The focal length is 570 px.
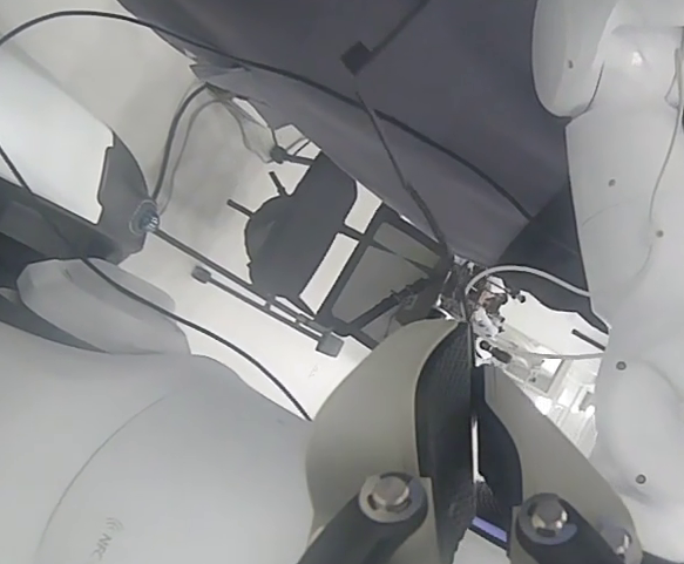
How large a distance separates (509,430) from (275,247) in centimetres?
163.0

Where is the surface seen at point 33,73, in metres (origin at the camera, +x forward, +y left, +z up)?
(0.805, 0.364, 0.246)

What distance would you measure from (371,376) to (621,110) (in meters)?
0.32

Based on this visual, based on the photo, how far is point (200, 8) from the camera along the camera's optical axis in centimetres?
66.9

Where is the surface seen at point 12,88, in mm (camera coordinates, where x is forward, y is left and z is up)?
(768, 371, 217)

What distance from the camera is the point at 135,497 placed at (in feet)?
1.20

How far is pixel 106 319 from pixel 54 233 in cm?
51.9

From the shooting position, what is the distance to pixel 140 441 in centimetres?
38.6

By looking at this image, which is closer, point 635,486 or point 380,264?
point 635,486

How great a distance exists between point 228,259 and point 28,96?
4.147 ft

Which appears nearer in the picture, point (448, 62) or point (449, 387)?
point (449, 387)

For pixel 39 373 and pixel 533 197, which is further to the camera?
pixel 533 197

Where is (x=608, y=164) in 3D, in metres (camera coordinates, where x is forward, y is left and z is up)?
(0.359, -0.174, 0.081)

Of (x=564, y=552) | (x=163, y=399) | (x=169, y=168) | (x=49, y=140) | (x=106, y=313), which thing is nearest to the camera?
(x=564, y=552)

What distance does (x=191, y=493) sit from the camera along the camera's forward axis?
1.190ft

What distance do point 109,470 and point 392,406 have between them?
0.33 meters

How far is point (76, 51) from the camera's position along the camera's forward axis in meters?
1.26

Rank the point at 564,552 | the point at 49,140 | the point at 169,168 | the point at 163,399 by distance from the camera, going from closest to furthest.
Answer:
the point at 564,552 → the point at 163,399 → the point at 49,140 → the point at 169,168

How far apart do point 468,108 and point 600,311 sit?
234 millimetres

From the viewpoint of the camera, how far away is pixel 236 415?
16.44 inches

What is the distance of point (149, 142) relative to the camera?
5.078ft

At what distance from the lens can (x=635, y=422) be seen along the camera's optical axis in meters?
0.30

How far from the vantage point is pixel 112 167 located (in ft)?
3.24
